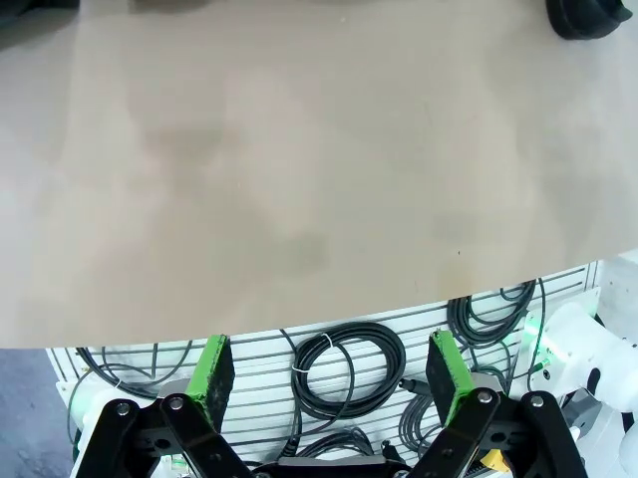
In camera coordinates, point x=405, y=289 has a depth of 35 cm.
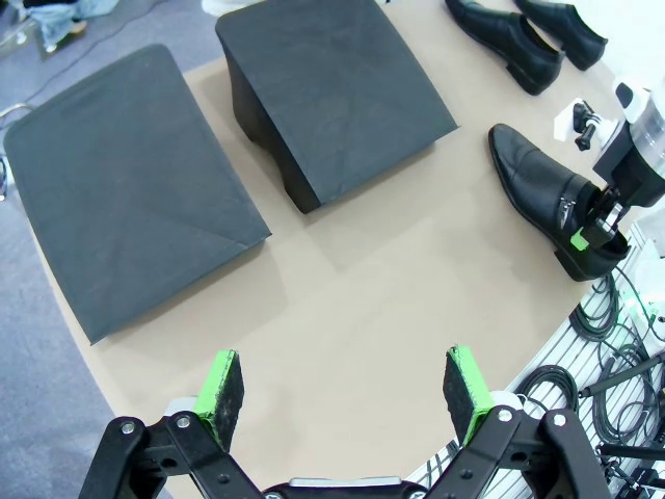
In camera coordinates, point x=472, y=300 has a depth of 45 cm.
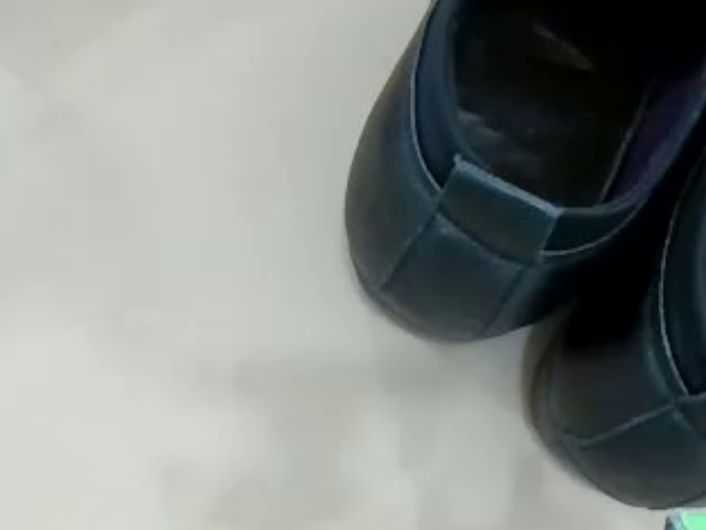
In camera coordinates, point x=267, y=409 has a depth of 24 cm.
